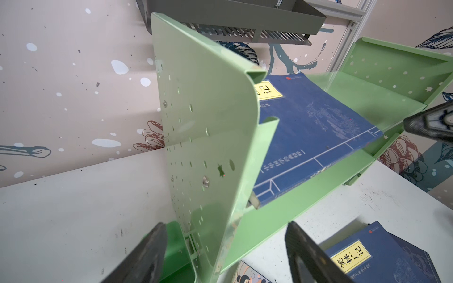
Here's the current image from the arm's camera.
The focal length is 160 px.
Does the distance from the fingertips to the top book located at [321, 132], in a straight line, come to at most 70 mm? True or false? false
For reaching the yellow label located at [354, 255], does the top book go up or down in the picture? down
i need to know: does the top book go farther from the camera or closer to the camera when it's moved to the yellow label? farther
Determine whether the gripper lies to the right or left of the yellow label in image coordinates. left
